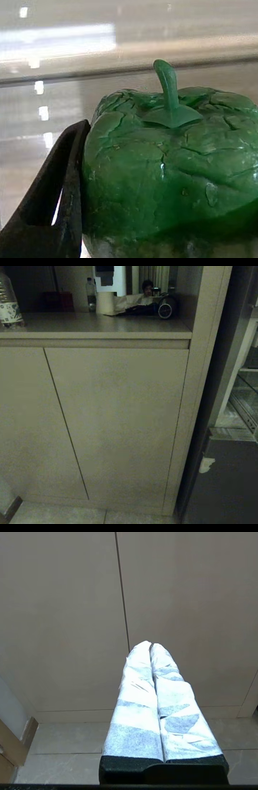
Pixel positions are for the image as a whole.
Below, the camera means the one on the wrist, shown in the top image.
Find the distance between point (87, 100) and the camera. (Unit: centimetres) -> ~35.9 centimetres
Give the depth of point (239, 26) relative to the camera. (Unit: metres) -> ~0.352 metres
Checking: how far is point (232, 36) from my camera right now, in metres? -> ~0.355 metres
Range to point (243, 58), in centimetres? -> ~35.8 centimetres
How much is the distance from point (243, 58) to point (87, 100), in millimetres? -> ~184 millimetres
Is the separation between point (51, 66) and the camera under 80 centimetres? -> yes
